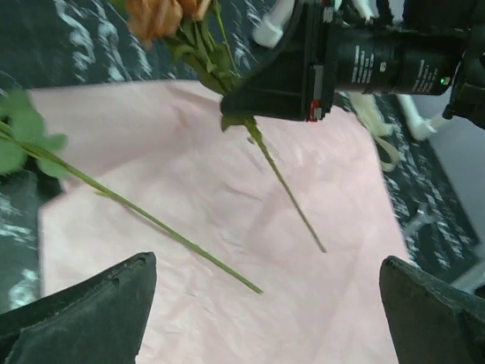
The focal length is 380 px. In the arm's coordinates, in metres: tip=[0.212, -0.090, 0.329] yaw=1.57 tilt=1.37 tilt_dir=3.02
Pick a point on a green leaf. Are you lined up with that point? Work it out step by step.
Green leaf: at (2, 159)
Where the gripper would land if it went straight down: (110, 346)
Gap right in the image ≈ -0.142 m
Gap up in the image ≈ 0.178 m
Image right, in the arm's axes = (cos(yaw), sin(yaw)) = (cos(1.57), sin(1.57)) = (0.001, 1.000)
Image up, in the arm's axes = (-sin(yaw), cos(yaw)) = (-1.000, 0.001)
Move = gap right · image right + gap up · image up = -0.142 · (0.001, 1.000) + 0.178 · (-1.000, 0.001) = (-0.178, -0.142) m
Target = tip + move = (0.212, -0.090) + (-0.178, -0.142) = (0.034, -0.232) m
Length of the move = √((-0.178)² + (-0.142)²) = 0.228 m
Lined up (within 0.02 m)? 0.228 ≥ 0.02, so no
